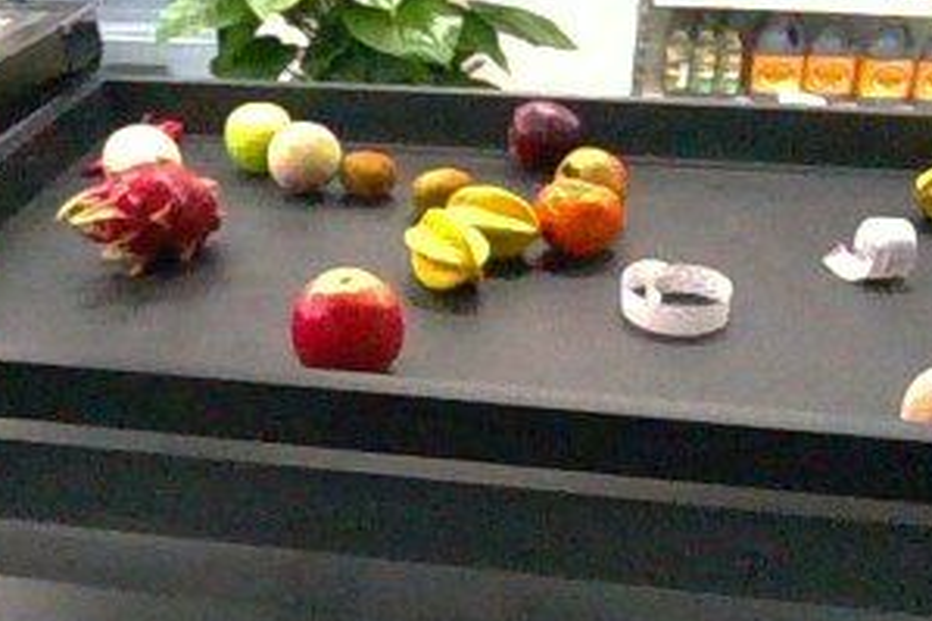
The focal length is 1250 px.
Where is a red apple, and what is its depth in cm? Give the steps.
Pixel: (347, 326)
Edges: (291, 319), (403, 319)
Size in pixels = 403 - 291 = 112 px
True size ≈ 9.2 cm
Depth = focal length × true size / size in pixels = 1250 × 9.2 / 112 = 102.7 cm
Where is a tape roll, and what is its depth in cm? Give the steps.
Pixel: (649, 285)
Edges: (621, 298), (730, 298)
Size in pixels = 730 - 621 = 109 px
True size ≈ 9.8 cm
Depth = focal length × true size / size in pixels = 1250 × 9.8 / 109 = 112.4 cm
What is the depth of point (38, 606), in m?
0.795
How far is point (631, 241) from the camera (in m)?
1.287
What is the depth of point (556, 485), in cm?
78.8
